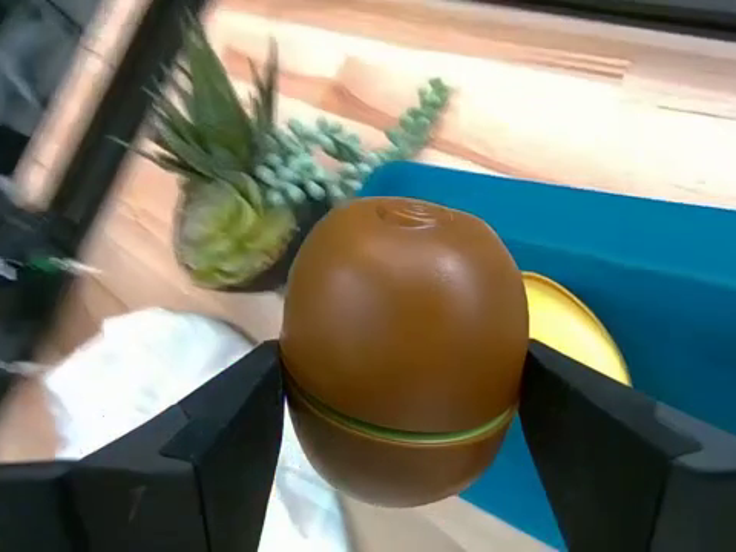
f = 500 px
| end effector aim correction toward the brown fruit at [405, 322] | left 0.3 centimetres; up 1.9 centimetres |
